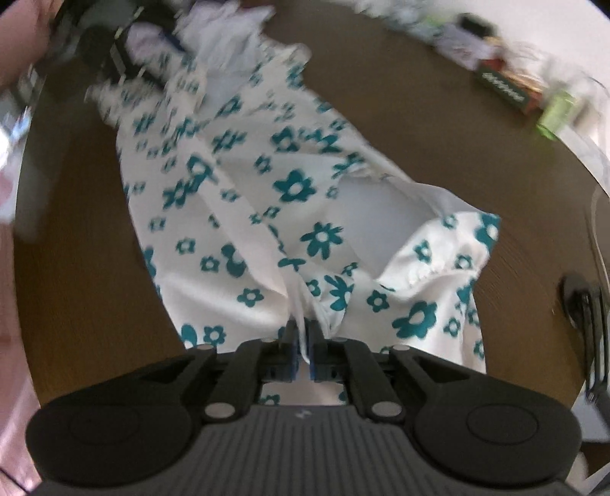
With pixel column 305, row 126 set to zero depth, pixel column 234, row 48 sits at 6 centimetres.
From the camera's viewpoint, the closer of pixel column 82, row 271 and pixel column 304, row 271 is pixel column 304, row 271.
Pixel column 252, row 173 appears at a camera distance of 23 centimetres.
In camera coordinates, pixel column 319, row 107 has a depth of 27 centimetres.
The actual distance between pixel column 305, row 126 and pixel column 82, row 271 is close to 25 centimetres.
Pixel column 254, row 319 lies at roughly 16 centimetres from the camera.
